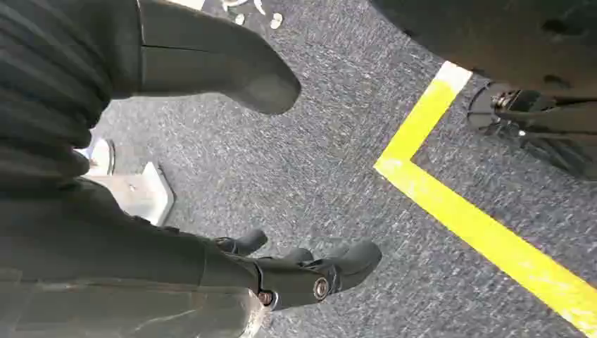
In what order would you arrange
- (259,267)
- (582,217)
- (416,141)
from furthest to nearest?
1. (416,141)
2. (582,217)
3. (259,267)

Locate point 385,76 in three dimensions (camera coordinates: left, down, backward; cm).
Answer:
(-18.8, -20.7, -66.3)

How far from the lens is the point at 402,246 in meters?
0.599

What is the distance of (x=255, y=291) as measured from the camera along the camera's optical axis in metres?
0.247

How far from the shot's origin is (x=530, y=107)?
39.3cm

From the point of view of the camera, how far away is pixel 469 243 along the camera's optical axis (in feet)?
1.719

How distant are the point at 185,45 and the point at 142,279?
160mm

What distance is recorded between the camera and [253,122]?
92.1 cm

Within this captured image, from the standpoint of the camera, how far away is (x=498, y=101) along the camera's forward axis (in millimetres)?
446

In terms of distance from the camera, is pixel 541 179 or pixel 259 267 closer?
pixel 259 267

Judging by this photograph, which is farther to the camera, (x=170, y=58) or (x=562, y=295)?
(x=562, y=295)

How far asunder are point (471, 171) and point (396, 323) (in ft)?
1.052

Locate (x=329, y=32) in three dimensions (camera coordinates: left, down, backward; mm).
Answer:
(-78, -354, -771)

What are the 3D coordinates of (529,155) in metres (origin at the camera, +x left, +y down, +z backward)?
(-0.367, -0.025, -0.481)

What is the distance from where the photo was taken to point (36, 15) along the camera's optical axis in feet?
0.486

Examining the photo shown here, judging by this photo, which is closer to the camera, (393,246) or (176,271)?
(176,271)

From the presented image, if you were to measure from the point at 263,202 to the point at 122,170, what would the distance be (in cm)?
101.6

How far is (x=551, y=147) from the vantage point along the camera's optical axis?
1.324ft

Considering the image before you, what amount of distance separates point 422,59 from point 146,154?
3.933 ft

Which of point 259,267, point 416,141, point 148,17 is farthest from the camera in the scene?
point 416,141

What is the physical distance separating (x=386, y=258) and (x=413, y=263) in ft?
0.180

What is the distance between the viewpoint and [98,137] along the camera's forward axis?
5.810 ft

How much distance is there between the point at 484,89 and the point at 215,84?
467 mm
